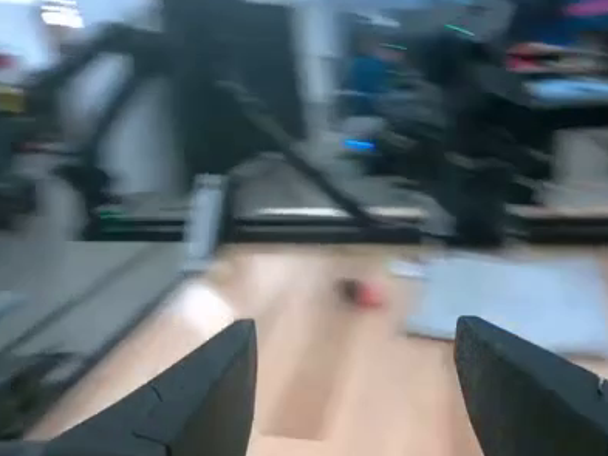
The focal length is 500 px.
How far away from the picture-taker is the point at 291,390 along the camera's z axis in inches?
16.42

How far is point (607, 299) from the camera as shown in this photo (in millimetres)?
496

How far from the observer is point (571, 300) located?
1.632ft

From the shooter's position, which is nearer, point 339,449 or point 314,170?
point 339,449

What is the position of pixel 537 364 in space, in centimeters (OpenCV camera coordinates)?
(3.8, 2.2, 7.9)

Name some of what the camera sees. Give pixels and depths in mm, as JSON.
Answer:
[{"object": "table", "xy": [353, 410], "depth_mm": 387}]

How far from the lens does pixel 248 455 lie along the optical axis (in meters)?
0.351

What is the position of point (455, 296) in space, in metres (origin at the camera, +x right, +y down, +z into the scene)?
(0.163, 0.073, 0.536)

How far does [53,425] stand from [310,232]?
0.439 m

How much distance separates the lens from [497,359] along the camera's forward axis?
0.277 ft

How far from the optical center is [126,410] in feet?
0.215

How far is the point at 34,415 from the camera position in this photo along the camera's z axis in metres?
0.393

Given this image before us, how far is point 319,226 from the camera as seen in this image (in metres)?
0.780

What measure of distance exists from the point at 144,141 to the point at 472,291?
3.172 meters

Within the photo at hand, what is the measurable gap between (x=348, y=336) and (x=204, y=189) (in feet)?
1.160

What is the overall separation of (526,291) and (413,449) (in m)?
0.263

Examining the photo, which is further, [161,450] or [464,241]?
[464,241]

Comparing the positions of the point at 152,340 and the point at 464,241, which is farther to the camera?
the point at 464,241
